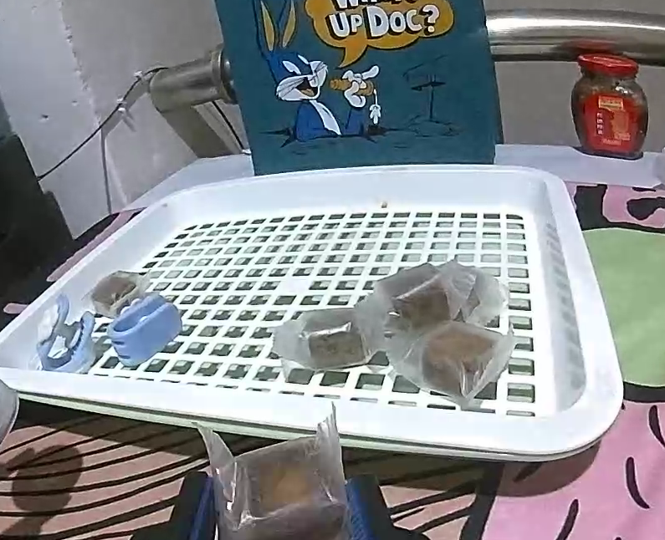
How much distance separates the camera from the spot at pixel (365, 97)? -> 19.4 inches
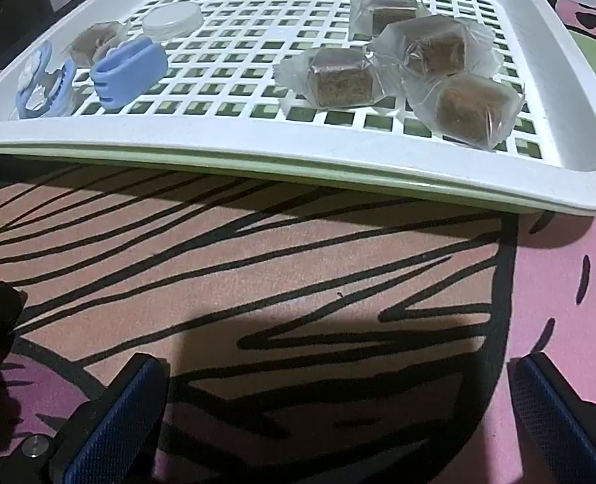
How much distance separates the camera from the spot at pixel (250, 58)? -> 7.7 inches
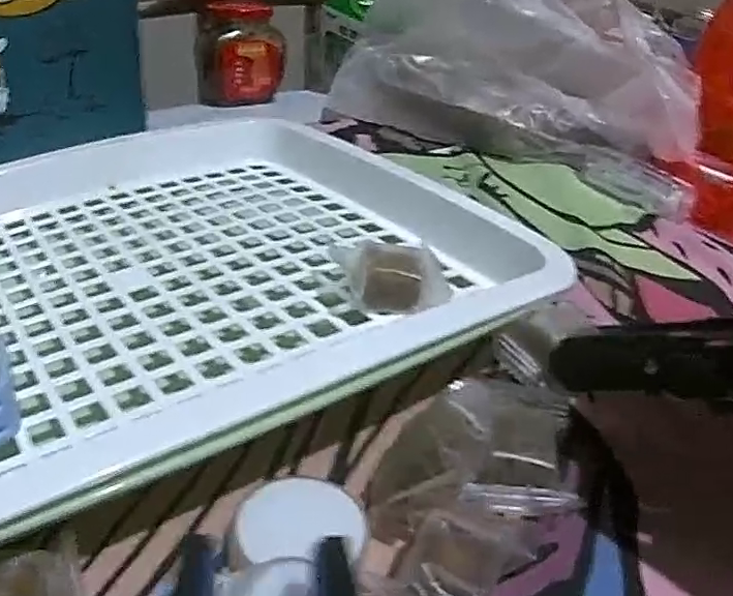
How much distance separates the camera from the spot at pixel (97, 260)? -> 11.0 inches
